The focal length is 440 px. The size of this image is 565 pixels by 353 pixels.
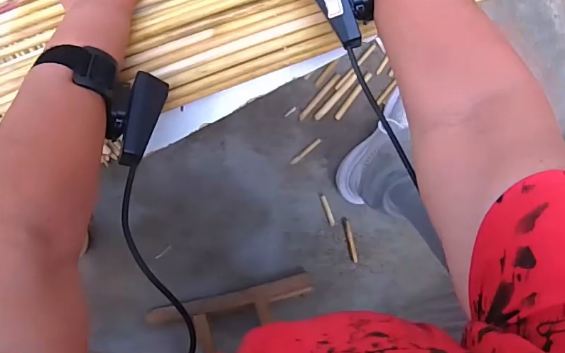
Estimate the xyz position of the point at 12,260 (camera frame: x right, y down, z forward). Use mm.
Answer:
(-129, 46, 180)

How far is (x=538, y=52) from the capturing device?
30.36 inches

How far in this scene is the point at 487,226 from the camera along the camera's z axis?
8.17 inches

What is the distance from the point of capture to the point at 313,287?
0.764m

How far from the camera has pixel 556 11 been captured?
0.760 meters

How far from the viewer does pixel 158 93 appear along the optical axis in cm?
32.8

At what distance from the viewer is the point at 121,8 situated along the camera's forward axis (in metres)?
0.305

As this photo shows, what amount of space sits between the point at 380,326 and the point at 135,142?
0.683 feet

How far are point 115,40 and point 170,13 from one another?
0.068 meters

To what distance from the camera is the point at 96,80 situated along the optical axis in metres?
0.271

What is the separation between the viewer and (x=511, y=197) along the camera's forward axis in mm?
200

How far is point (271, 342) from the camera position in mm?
252

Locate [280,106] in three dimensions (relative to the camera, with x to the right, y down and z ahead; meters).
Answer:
(-0.002, -0.107, 0.665)

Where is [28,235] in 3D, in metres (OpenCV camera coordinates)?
(-0.127, 0.035, 0.193)
